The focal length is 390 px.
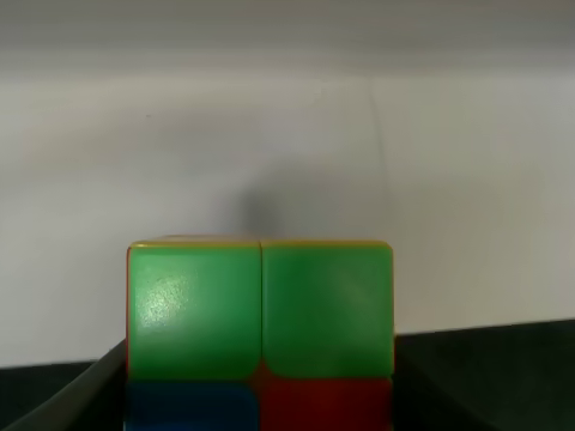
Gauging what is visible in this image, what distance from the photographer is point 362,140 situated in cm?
24.2

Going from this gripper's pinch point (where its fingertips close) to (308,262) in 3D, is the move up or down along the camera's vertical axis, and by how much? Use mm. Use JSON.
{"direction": "up", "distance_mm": 22}

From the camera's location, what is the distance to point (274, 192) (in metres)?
0.220

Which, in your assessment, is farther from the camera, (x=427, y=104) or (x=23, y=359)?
(x=427, y=104)

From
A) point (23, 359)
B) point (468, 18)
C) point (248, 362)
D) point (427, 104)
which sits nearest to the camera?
point (248, 362)

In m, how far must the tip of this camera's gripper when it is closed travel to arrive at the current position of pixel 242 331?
0.024

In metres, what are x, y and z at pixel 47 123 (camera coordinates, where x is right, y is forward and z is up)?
(-0.134, 0.209, 0.051)

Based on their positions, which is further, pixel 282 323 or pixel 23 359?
pixel 23 359

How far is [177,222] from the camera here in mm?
204

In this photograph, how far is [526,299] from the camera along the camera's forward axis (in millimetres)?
225

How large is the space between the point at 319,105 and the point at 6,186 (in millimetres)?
181

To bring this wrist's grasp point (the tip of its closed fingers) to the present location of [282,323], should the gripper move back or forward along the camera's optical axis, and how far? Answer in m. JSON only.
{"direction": "back", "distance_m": 0.021}

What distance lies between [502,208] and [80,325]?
241mm

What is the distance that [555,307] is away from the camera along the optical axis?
226 mm

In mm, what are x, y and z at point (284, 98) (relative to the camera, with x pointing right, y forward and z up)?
(-2, 241, 72)

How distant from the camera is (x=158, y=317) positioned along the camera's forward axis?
3.00 inches

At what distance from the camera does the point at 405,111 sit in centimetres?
25.5

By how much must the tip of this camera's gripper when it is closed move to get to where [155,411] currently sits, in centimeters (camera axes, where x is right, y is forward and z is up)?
(-1.9, -2.4, -0.7)

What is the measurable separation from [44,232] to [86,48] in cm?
11.7

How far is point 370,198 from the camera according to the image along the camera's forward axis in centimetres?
23.0

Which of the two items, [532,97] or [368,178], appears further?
[532,97]

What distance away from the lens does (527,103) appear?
0.906 ft

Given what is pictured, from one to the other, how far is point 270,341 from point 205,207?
0.141m

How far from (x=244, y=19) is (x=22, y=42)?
136mm

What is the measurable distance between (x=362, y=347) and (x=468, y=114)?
23.0 cm

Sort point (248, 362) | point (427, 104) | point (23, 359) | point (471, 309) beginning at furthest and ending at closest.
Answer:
point (427, 104) → point (471, 309) → point (23, 359) → point (248, 362)

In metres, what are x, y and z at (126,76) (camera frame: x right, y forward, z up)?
(-0.096, 0.227, 0.083)
